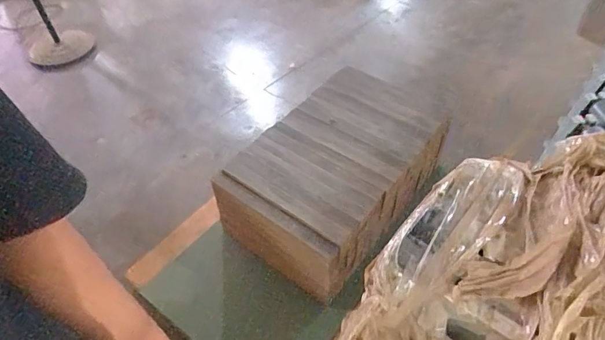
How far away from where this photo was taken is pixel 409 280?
0.369 m

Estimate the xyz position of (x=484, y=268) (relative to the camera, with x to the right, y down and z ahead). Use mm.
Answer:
(156, 84, 365)

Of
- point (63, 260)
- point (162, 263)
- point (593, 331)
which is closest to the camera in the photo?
point (593, 331)

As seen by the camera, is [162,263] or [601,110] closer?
[601,110]

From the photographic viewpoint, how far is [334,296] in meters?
1.492

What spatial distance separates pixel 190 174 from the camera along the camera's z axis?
87.01 inches

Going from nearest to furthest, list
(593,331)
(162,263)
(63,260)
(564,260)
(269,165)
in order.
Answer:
(593,331)
(564,260)
(63,260)
(269,165)
(162,263)

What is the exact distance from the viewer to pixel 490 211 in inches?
16.06

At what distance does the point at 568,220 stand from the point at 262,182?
115.3cm

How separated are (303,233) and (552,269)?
3.326ft

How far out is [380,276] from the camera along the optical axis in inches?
15.49

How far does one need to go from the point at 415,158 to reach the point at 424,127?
17.9cm

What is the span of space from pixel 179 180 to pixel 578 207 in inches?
79.62

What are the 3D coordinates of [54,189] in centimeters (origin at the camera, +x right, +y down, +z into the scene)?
(-23.6, 1.9, 40.6)

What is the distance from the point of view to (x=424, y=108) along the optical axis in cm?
175.8

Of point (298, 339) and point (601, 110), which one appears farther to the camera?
point (298, 339)

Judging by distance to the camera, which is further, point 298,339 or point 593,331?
point 298,339

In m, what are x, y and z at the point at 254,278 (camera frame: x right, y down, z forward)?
(-0.183, 0.413, 1.614)

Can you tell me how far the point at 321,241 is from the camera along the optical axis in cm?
131.7

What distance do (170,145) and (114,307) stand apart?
204.5 cm

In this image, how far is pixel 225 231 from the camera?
5.532ft

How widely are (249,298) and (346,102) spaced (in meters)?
0.901

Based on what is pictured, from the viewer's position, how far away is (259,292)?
160.2cm
